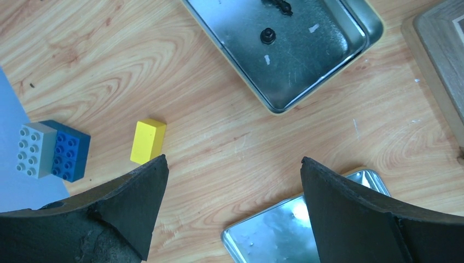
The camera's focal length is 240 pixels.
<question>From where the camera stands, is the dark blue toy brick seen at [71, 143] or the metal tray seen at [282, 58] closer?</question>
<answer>the metal tray</answer>
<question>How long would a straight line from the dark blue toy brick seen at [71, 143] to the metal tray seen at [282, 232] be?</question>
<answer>about 28.4 cm</answer>
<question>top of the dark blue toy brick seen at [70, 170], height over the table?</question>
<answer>about 2.4 cm</answer>
